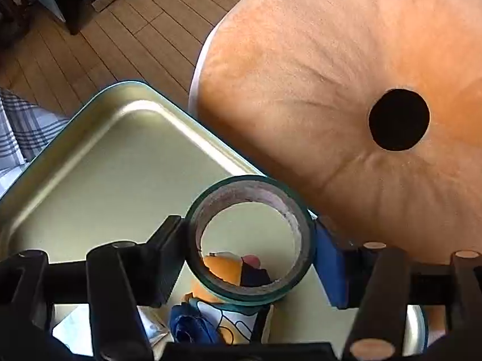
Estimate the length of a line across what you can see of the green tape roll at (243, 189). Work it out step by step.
Physical size ≈ 4.3 cm
Edges: (250, 175), (250, 305)
Apparent size = 305 - 175 = 130 px
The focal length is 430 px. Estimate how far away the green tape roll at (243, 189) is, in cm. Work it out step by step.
Depth = focal length * physical size / apparent size = 430 * 4.3 / 130 = 14.2 cm
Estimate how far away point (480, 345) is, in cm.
5.2
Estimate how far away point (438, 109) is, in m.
0.328
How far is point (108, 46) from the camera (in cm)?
97.8
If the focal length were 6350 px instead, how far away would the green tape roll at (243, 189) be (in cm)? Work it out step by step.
Depth = focal length * physical size / apparent size = 6350 * 4.3 / 130 = 210.0 cm
